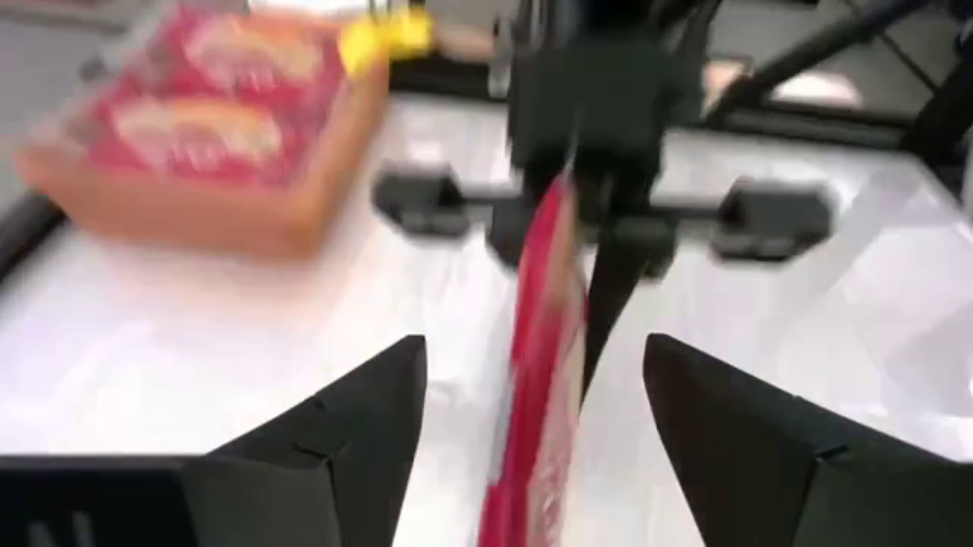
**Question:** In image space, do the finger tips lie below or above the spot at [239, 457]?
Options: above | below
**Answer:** above

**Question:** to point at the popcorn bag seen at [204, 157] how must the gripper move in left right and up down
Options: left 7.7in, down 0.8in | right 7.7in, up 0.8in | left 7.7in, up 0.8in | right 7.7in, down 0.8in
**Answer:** left 7.7in, up 0.8in

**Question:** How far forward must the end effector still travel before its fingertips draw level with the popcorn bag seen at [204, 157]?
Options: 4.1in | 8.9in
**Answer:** 8.9in

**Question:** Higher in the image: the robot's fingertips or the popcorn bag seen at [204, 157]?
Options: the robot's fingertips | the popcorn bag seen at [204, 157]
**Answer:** the popcorn bag seen at [204, 157]

